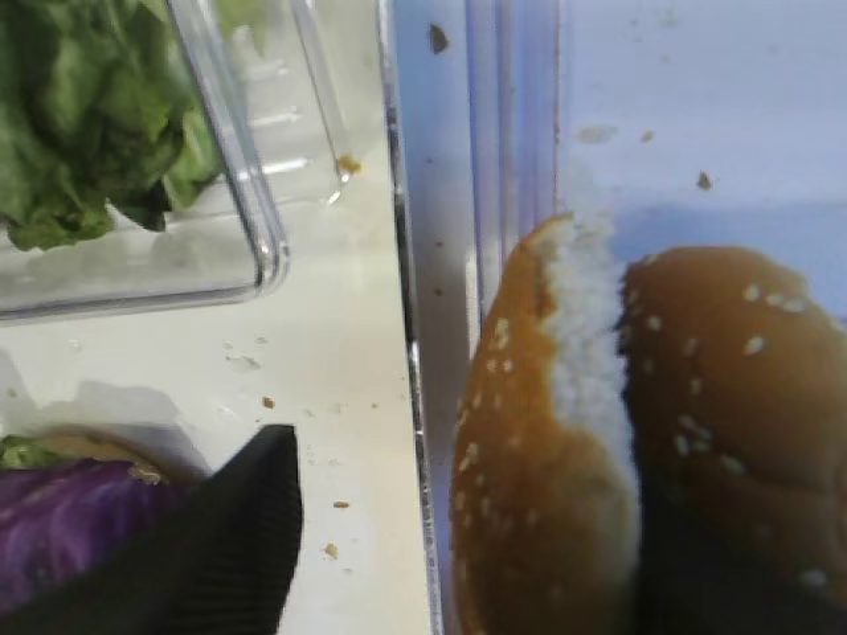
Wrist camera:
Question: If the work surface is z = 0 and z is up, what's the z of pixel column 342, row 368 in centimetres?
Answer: approximately 0.0 centimeters

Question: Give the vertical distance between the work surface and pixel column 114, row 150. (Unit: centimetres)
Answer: approximately 1.6 centimeters

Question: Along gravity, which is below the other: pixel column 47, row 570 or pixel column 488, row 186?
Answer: pixel column 488, row 186

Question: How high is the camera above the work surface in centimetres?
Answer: approximately 15.0 centimeters

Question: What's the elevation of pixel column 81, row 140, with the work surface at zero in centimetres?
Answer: approximately 2.3 centimeters

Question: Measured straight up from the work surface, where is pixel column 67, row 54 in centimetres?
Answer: approximately 2.3 centimeters

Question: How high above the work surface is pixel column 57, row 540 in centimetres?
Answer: approximately 3.9 centimeters

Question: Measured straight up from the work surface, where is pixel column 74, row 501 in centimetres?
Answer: approximately 3.3 centimeters

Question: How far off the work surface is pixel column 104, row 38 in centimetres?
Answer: approximately 2.1 centimeters

